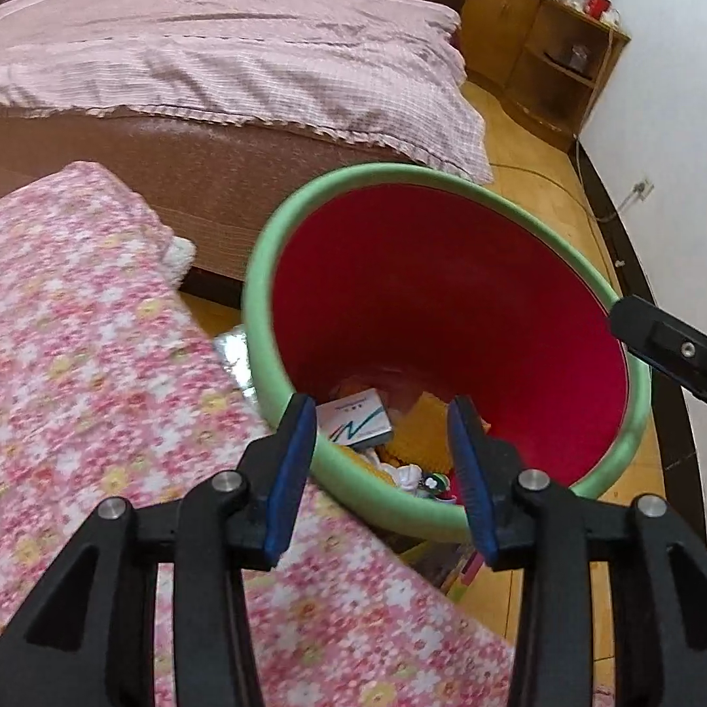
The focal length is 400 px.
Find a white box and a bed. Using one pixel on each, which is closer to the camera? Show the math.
White box: at (355, 416), depth ~ 34.7 cm
Bed: at (194, 52), depth ~ 56.6 cm
Compare the depths: 34.7 < 56.6
Closer: white box
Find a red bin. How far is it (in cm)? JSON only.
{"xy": [444, 288], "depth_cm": 33.9}
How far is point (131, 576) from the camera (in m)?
0.051
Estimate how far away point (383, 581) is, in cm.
13.4
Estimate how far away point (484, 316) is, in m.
0.345
